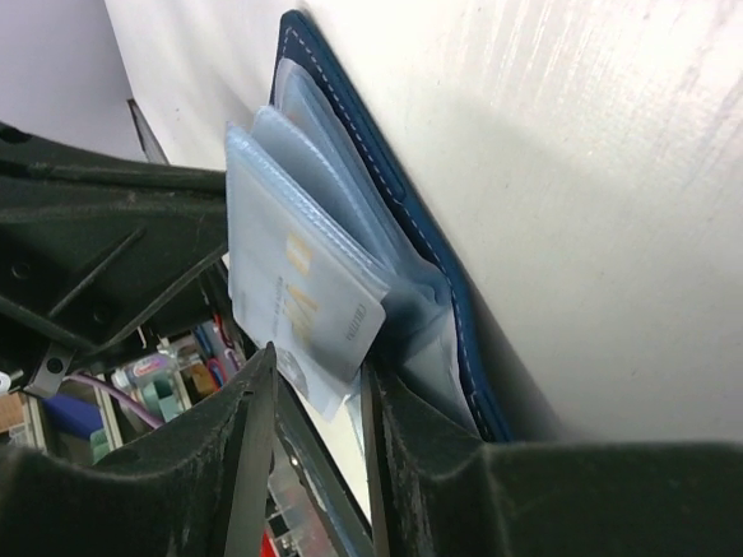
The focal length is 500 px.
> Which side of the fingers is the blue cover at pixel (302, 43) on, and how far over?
My estimate is 2 millimetres left.
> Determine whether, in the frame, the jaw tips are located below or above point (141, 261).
The jaw tips appear below point (141, 261) in the frame.
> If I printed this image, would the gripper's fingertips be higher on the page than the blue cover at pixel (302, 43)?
No.
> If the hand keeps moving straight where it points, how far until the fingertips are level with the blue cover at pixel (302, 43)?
42 millimetres in the pointing direction.
